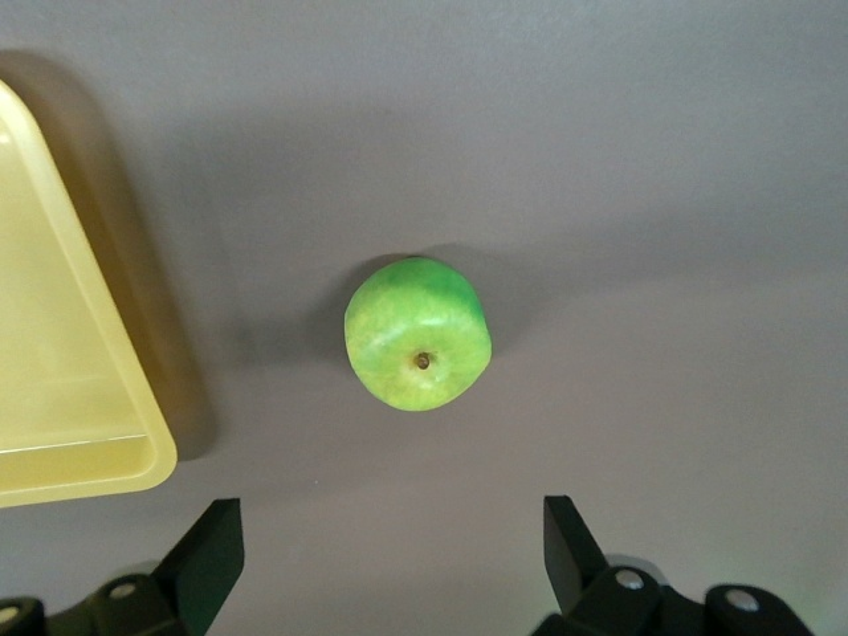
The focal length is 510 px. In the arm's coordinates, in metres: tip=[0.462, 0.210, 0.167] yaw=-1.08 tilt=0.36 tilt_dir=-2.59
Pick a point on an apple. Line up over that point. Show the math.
Apple: pixel (418, 335)
Going straight down, the gripper lands at: (398, 346)
Error right in the picture ≈ 0.011 m
Error up in the picture ≈ 0.006 m
Picture right, in the arm's axes = (cos(yaw), sin(yaw)) = (cos(-1.08), sin(-1.08)) = (0.471, -0.882)
Picture up, in the arm's axes = (-sin(yaw), cos(yaw)) = (0.882, 0.471)
Move = error right × picture right + error up × picture up = 0.011 × (0.471, -0.882) + 0.006 × (0.882, 0.471) = (0.010, -0.007) m
New position = tip + move = (0.462, 0.210) + (0.010, -0.007) = (0.472, 0.203) m
Length of the move = √(0.010² + (-0.007)²) = 0.012 m
Lined up before the move (within 0.02 m)? 0.012 < 0.02, so yes
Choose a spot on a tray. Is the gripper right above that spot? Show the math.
Tray: pixel (80, 457)
Going straight down, the gripper lands at: (398, 346)
Error right in the picture ≈ -0.222 m
Error up in the picture ≈ -0.114 m
Picture right, in the arm's axes = (cos(yaw), sin(yaw)) = (cos(-1.08), sin(-1.08)) = (0.471, -0.882)
Picture up, in the arm's axes = (-sin(yaw), cos(yaw)) = (0.882, 0.471)
Move = error right × picture right + error up × picture up = -0.222 × (0.471, -0.882) + (-0.114) × (0.882, 0.471) = (-0.205, 0.142) m
New position = tip + move = (0.462, 0.210) + (-0.205, 0.142) = (0.257, 0.352) m
Length of the move = √((-0.205)² + 0.142²) = 0.249 m
Lined up (within 0.02 m)? 0.249 ≥ 0.02, so no
